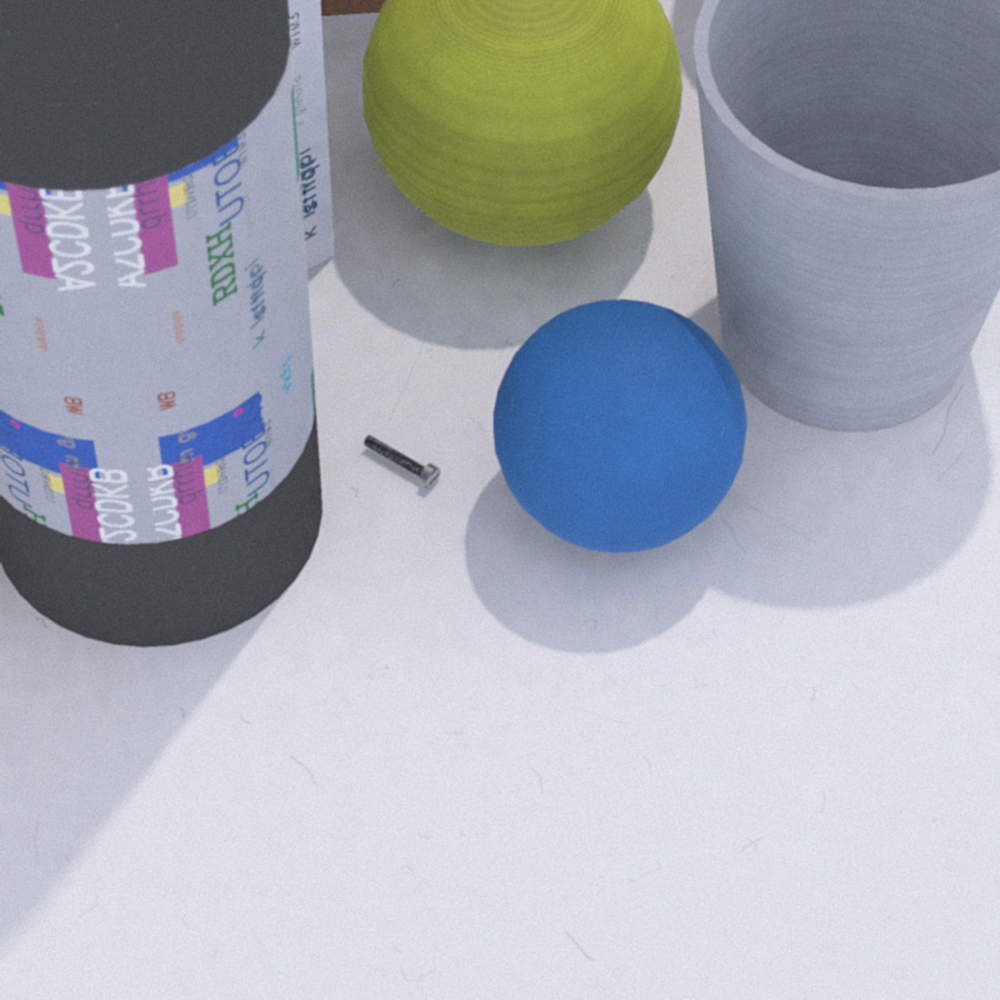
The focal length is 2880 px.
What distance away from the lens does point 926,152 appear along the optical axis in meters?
0.68

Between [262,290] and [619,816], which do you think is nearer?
[262,290]

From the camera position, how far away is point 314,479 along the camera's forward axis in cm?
64.2

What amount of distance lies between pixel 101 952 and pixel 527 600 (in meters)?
0.12

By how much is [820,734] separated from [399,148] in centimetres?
17.0

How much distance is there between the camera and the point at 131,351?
21.95 inches

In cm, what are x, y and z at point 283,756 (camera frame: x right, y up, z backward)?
(-4.7, -5.6, -62.5)

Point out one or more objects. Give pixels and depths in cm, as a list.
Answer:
- bolt (405, 462): 66.7 cm

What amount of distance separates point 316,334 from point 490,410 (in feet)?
0.16

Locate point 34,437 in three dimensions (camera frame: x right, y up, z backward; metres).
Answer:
(-0.095, 0.013, -0.585)

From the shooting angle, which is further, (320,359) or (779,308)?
(320,359)

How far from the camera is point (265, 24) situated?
0.52 m

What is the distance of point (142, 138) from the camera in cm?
51.3

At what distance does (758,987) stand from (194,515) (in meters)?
0.15

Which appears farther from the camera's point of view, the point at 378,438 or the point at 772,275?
the point at 378,438

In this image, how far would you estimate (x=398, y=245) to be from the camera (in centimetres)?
71.2

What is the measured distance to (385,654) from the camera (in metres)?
0.64

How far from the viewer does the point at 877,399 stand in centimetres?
66.6
